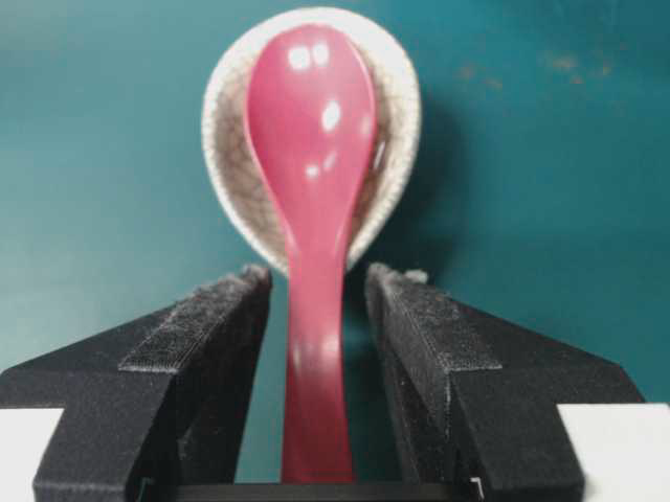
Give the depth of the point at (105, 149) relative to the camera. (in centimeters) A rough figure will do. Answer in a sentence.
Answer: The range from the camera to the point at (105, 149) is 23 centimeters.
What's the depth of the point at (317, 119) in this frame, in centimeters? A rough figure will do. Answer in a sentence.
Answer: Measured from the camera, the point at (317, 119) is 20 centimeters away.
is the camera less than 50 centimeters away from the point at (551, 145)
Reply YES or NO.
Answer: YES
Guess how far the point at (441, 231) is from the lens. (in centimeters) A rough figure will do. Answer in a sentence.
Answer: The point at (441, 231) lies at roughly 20 centimeters from the camera.
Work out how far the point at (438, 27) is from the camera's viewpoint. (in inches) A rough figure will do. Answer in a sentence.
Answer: The range from the camera to the point at (438, 27) is 9 inches.
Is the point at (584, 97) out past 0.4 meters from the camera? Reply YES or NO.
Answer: NO
